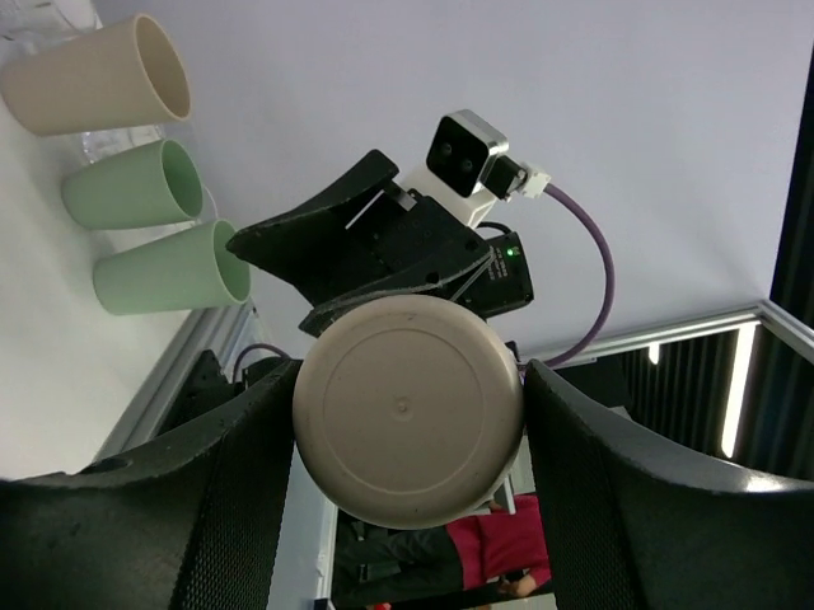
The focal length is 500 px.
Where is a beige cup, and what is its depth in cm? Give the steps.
Pixel: (117, 76)
Edge pixels: (18, 120), (179, 60)
Apparent size = sqrt((179 - 18)**2 + (120 - 60)**2) = 172 px
Physical size ~ 14.4 cm
Distance from the camera = focal length * physical size / apparent size = 500 * 14.4 / 172 = 41.9 cm
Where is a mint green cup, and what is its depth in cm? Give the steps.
Pixel: (185, 270)
Edge pixels: (161, 239), (180, 309)
Apparent size = sqrt((180 - 161)**2 + (309 - 239)**2) = 73 px
Physical size ~ 6.9 cm
Distance from the camera = focal length * physical size / apparent size = 500 * 6.9 / 73 = 47.3 cm
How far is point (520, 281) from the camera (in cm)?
37.3
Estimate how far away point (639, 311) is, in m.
0.949
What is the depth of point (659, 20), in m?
0.681
